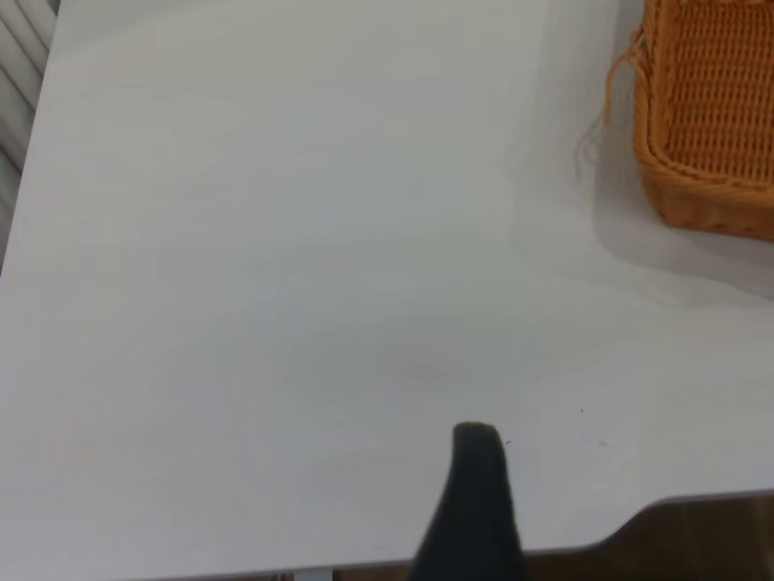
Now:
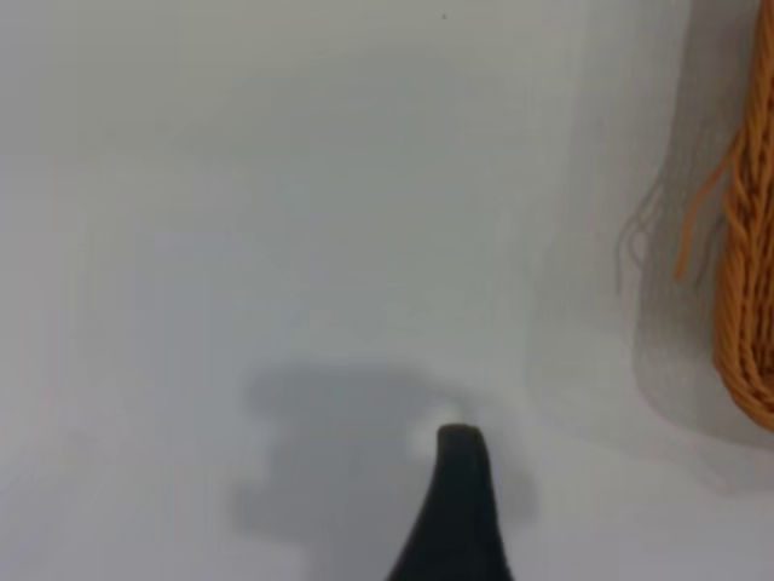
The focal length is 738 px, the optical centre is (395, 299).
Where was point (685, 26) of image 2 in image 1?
[610, 25]
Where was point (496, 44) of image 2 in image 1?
[479, 42]
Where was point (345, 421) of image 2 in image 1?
[376, 273]
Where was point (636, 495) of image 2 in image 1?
[603, 311]
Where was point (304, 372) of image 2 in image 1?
[344, 243]
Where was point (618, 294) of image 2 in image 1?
[578, 182]
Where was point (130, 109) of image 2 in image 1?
[224, 92]
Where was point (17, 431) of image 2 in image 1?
[129, 289]
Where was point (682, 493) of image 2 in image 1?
[640, 307]
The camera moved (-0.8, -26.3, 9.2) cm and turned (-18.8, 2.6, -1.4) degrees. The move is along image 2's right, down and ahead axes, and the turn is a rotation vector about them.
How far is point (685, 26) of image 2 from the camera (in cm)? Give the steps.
In image 1: (610, 25)
Lens distortion: small
Without the rotation = (610, 25) rotated by (18.8, -2.6, 1.4) degrees = (625, -289)
Parallax in y = -289 - 26 = -315 px
Pixels from centre = -289 - 299 = -588 px
Depth = (focal length * move down - pixels from centre * move ahead) / parallax = (738 * (-26.3) - (-588) * 9.2) / (-315) = (-19409.4 - (-5409.6)) / (-315) = -13999.8 / (-315) = 44.4 cm
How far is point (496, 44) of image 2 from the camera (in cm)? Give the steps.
In image 1: (479, 42)
Lens distortion: small
Without the rotation = (479, 42) rotated by (18.8, -2.6, 1.4) degrees = (469, -273)
Parallax in y = -273 - 44 = -317 px
Pixels from centre = -273 - 299 = -572 px
Depth = (focal length * move down - pixels from centre * move ahead) / parallax = (738 * (-26.3) - (-572) * 9.2) / (-317) = (-19409.4 - (-5262.4)) / (-317) = -14147 / (-317) = 44.6 cm
